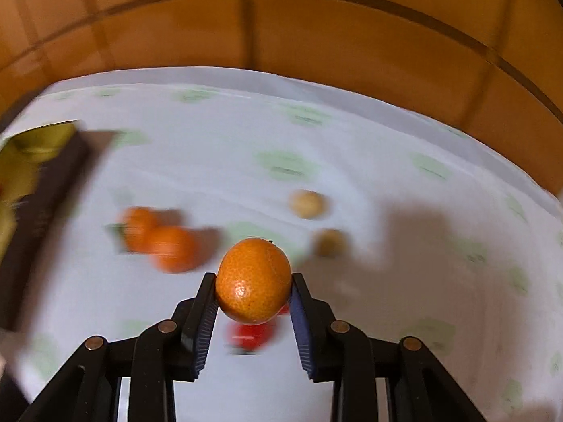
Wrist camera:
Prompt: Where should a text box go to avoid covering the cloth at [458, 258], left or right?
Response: Left.

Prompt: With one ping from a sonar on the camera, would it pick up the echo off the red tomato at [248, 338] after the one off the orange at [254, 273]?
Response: Yes.

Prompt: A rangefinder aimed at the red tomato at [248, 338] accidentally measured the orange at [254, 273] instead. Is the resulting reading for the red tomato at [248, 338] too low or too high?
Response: Too low.

